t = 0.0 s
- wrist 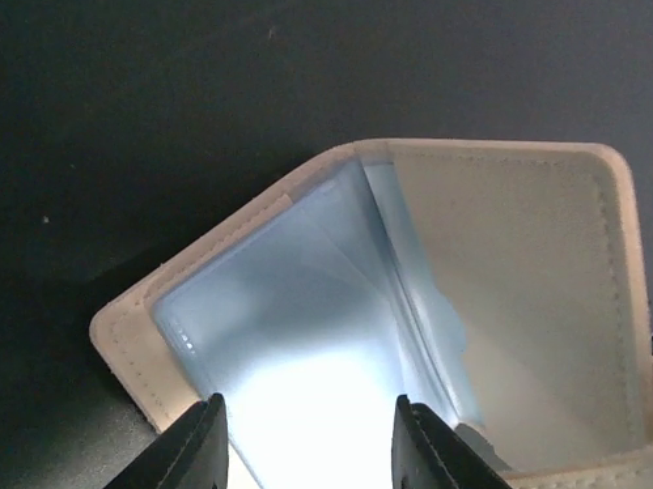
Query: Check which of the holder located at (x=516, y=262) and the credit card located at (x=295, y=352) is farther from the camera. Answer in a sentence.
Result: The credit card sits farther back.
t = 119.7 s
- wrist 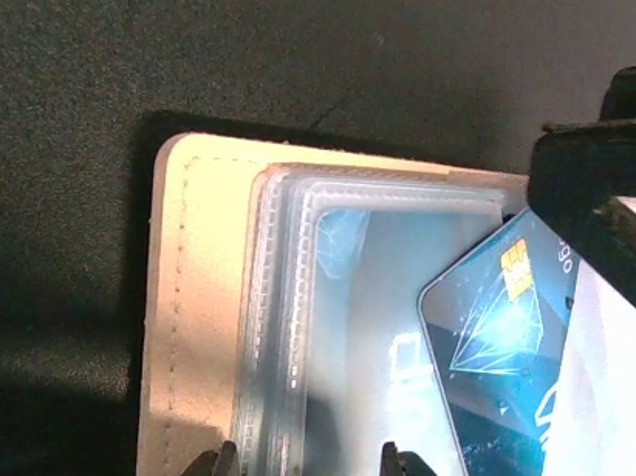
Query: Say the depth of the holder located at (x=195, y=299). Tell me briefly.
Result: Roughly 0.087 meters.
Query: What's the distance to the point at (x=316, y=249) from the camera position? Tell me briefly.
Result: About 0.095 meters from the camera.
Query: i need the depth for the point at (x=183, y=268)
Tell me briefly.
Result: About 0.085 meters from the camera.
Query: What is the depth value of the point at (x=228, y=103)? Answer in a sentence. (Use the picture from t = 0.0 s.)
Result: I'd estimate 0.124 meters.
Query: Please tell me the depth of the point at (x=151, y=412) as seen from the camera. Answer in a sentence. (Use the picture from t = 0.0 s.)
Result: The point at (x=151, y=412) sits about 0.110 meters away.
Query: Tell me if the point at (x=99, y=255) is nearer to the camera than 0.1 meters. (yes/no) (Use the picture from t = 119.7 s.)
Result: Yes
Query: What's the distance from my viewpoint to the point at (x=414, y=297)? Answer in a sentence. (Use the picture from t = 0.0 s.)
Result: It's 0.139 meters away.
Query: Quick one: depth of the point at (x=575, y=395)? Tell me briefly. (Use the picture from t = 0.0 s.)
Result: Maybe 0.101 meters.
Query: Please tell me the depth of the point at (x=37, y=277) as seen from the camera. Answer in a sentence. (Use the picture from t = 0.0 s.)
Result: That's 0.099 meters.
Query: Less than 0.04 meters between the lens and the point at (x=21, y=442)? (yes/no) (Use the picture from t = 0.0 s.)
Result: No
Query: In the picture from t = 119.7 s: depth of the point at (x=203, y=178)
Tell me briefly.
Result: Around 0.086 meters.
